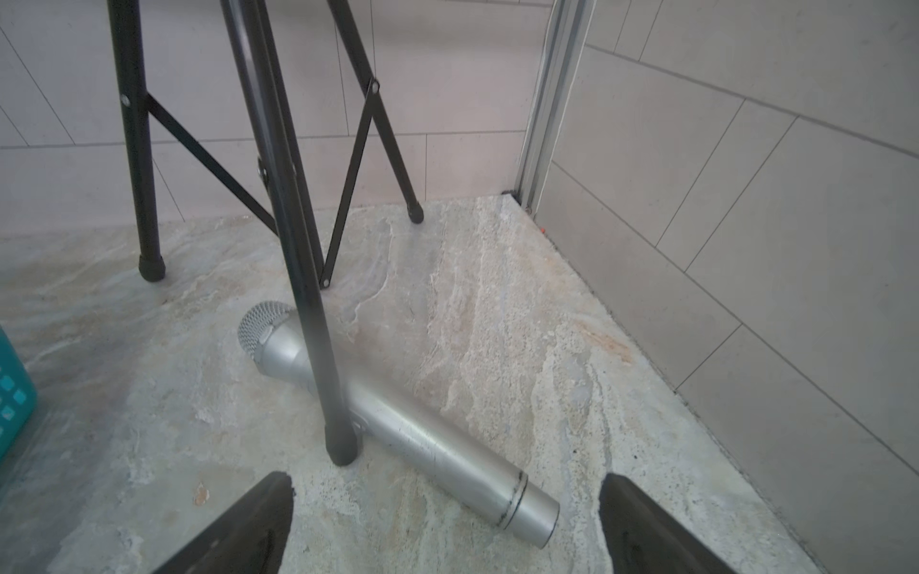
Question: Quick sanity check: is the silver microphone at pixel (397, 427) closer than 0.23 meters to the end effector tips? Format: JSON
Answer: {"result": true}

